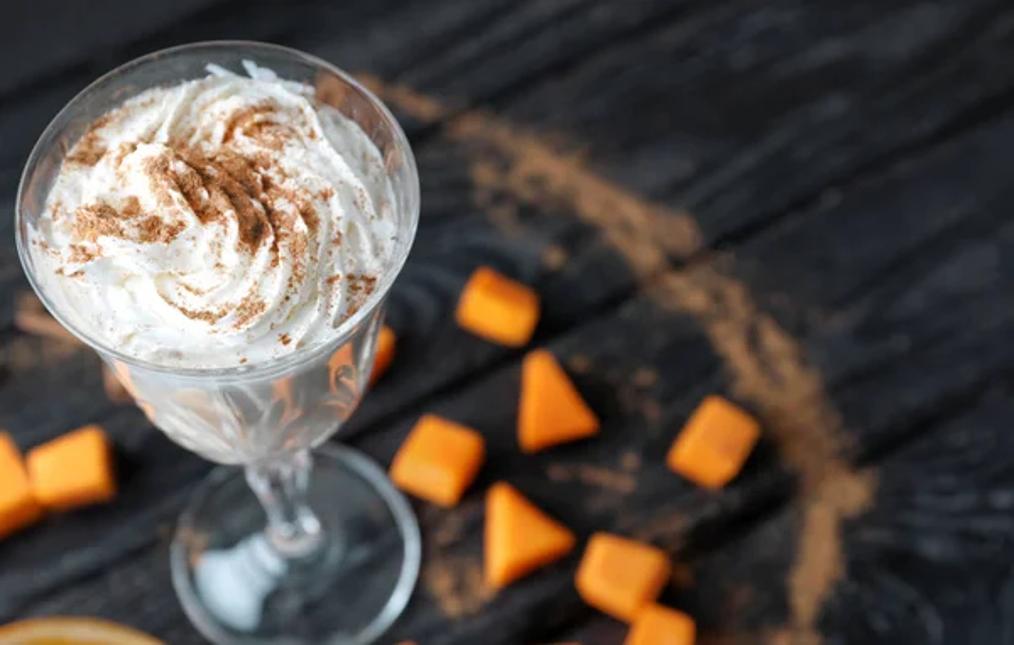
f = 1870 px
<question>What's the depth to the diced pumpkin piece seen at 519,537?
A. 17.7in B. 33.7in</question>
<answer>A. 17.7in</answer>
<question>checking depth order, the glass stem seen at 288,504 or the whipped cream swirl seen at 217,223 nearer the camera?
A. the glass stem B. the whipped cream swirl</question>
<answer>B. the whipped cream swirl</answer>
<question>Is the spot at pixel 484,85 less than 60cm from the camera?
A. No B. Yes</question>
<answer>B. Yes</answer>
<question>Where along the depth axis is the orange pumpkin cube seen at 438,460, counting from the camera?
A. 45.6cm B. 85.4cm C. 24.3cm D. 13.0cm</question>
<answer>A. 45.6cm</answer>
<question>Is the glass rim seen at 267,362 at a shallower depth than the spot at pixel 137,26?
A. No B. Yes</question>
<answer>B. Yes</answer>
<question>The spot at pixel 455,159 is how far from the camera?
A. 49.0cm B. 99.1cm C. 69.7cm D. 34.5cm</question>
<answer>A. 49.0cm</answer>
